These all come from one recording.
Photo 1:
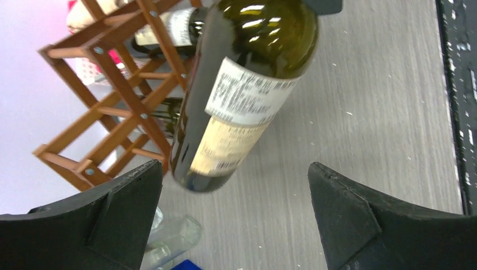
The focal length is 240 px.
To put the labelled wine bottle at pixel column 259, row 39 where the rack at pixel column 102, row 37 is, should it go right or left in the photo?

Left.

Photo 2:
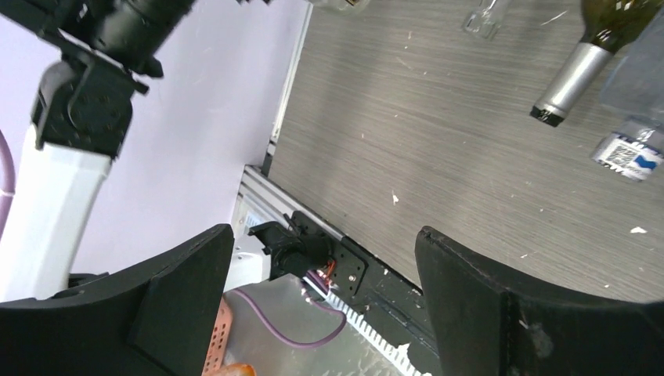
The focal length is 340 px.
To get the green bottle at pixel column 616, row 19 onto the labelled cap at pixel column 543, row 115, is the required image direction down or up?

Down.

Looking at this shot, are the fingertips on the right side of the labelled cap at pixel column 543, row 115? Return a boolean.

False

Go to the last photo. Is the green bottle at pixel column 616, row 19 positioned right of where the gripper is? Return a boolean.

True

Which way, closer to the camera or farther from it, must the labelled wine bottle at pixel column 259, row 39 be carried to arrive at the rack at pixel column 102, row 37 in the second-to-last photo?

Farther.

